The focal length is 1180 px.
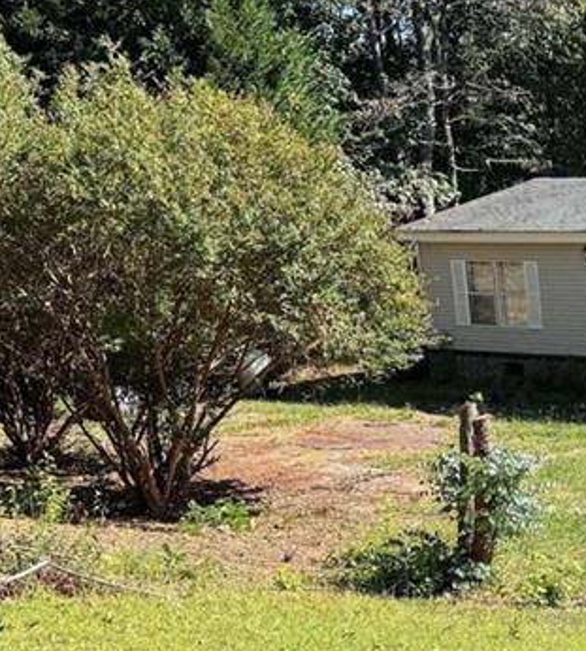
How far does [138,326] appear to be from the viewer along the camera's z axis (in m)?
13.7

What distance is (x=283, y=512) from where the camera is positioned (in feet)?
47.3

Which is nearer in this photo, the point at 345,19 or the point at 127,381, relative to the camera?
the point at 127,381

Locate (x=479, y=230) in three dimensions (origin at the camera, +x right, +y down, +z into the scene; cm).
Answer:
(382, -195, 2396)

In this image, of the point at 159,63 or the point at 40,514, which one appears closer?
the point at 40,514

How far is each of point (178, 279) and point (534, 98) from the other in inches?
994

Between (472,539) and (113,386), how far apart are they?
210 inches

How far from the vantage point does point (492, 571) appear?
1112 cm

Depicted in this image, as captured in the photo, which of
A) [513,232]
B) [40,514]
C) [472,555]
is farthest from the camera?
[513,232]

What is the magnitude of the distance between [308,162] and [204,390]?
3045 millimetres

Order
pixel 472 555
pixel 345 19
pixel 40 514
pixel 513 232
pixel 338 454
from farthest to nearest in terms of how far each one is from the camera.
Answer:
pixel 345 19, pixel 513 232, pixel 338 454, pixel 40 514, pixel 472 555

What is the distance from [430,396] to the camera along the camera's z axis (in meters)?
23.5

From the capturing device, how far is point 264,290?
13.5 meters

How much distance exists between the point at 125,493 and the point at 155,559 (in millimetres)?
3552

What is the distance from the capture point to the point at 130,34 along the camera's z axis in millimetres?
27467

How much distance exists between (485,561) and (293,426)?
32.9 ft

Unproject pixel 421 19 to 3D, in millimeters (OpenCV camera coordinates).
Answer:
(3354, -7985, 30720)

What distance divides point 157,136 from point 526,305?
1234cm

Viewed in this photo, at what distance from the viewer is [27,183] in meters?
13.5

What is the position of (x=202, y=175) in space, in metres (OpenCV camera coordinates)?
(-0.98, -1.64, 13.13)

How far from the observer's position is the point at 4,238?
1392 cm

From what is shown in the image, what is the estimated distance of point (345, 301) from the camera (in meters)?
14.0
